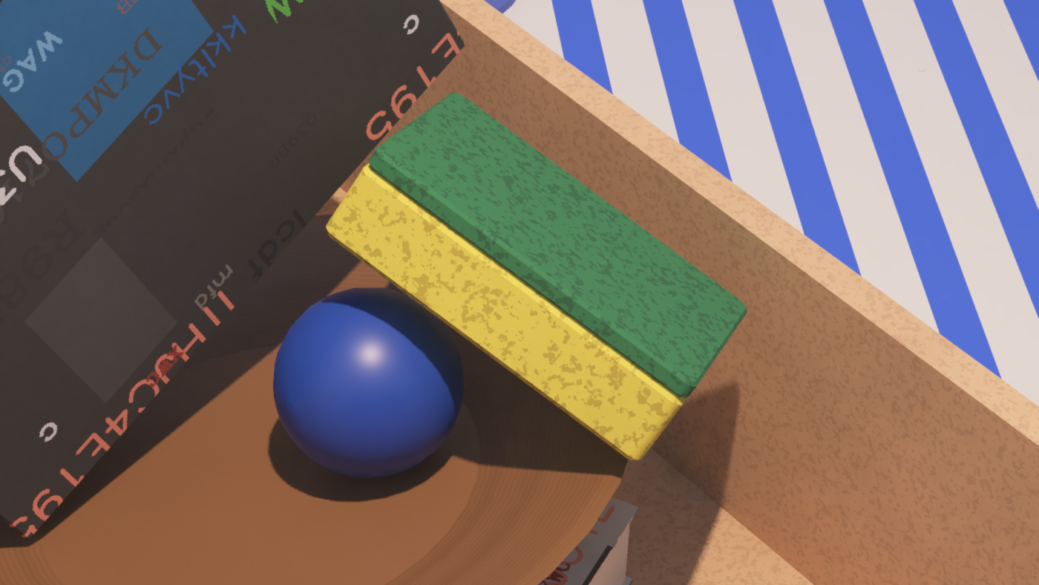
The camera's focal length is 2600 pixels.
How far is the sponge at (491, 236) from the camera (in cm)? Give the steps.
Real span ≈ 11.0 cm
Edge pixels: (375, 150), (694, 387)
Span in pixels = √((694 - 375)² + (387 - 150)²) = 397 px
Distance from the camera = focal length · real span / span in pixels = 2600 · 11.0 / 397 = 72.0 cm
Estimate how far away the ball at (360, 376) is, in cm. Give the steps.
Real span ≈ 5.5 cm
Edge pixels: (291, 325), (443, 439)
Span in pixels = √((443 - 291)² + (439 - 325)²) = 190 px
Distance from the camera = focal length · real span / span in pixels = 2600 · 5.5 / 190 = 75.3 cm
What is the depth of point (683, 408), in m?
0.845
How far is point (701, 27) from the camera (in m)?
1.059
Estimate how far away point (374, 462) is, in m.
0.752
